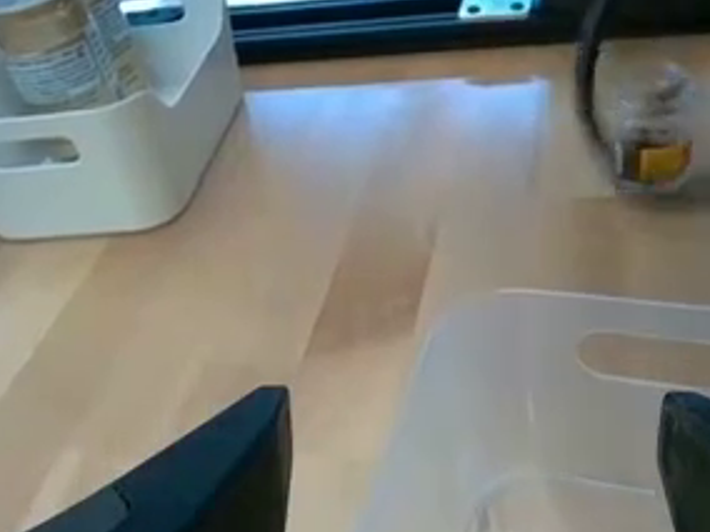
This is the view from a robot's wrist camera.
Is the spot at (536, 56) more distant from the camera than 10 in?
yes
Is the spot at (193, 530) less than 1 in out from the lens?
no
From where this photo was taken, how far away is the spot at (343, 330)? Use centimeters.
It's about 37.4 cm away.
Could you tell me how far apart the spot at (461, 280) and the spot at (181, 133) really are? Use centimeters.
Close to 19.1 cm.
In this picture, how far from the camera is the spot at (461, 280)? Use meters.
Approximately 0.386 m.
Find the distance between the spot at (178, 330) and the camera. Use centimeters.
I'd say 39.6 cm.
